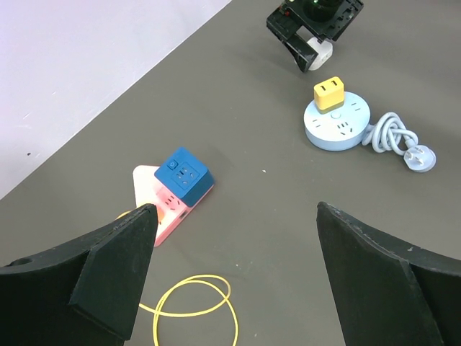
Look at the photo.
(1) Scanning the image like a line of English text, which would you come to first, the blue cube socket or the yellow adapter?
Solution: the blue cube socket
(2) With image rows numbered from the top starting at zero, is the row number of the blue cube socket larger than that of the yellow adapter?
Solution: yes
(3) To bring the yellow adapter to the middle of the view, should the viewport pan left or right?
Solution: right
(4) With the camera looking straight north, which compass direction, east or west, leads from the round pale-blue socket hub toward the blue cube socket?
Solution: west
